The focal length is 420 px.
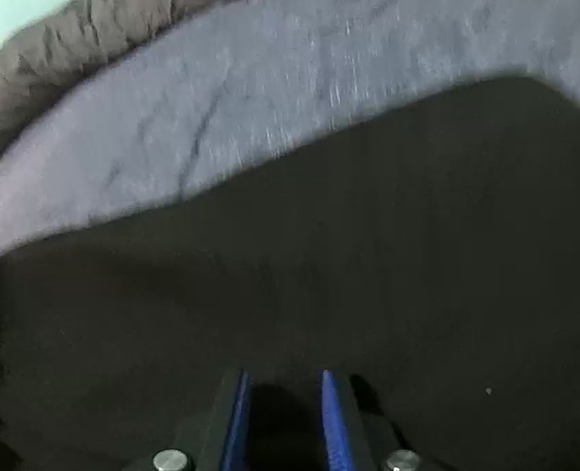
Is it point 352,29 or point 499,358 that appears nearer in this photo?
point 499,358

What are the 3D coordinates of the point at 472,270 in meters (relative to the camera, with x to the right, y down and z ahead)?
(0.055, 0.010, 0.120)

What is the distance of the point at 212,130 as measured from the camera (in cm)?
35.1

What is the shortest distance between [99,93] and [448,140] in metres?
0.71

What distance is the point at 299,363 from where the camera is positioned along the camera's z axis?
12.9 centimetres

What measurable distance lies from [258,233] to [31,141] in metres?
0.85

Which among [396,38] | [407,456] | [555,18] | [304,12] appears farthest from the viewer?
[304,12]

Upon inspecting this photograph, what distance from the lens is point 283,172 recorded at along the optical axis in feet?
0.66

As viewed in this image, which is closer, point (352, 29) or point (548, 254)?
point (548, 254)

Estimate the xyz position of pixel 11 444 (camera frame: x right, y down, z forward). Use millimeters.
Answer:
(-148, 107, 166)

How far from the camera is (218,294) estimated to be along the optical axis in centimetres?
16.8

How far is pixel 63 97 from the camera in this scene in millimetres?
858

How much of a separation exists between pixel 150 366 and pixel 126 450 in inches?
1.44

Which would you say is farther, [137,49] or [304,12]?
[137,49]

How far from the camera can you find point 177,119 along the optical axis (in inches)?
16.25

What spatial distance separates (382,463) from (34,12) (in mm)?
1482

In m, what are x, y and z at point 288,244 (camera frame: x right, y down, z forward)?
(0.000, 0.004, 0.166)

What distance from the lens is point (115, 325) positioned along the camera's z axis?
183 millimetres

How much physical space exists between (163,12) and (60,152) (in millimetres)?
360

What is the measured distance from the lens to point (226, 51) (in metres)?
0.51

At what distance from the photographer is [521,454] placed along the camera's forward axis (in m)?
0.08

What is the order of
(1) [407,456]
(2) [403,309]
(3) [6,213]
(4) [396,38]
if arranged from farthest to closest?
(3) [6,213] → (4) [396,38] → (2) [403,309] → (1) [407,456]

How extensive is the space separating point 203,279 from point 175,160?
19.8 cm
